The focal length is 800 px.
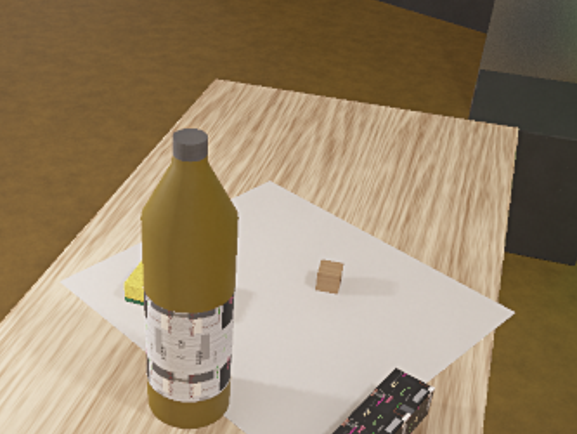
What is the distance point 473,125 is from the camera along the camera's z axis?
4.726 feet

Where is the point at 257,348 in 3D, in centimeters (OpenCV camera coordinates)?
(-3.6, 15.1, 91.4)

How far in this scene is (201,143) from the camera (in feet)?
2.171

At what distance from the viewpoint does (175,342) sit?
73.7cm

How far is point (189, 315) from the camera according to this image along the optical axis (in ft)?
2.357

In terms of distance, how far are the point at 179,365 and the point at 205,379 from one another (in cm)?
3.3

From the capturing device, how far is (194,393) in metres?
0.774

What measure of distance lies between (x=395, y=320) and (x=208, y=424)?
0.285 m

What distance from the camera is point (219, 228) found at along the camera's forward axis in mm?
686

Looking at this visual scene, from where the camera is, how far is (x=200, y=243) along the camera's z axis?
0.678 m

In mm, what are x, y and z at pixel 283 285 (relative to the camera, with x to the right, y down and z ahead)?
(-7, 87, 1017)

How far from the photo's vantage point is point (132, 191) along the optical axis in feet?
3.876

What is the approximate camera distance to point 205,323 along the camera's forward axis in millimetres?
729

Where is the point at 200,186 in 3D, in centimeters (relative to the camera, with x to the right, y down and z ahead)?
(-7.5, -2.6, 67.4)
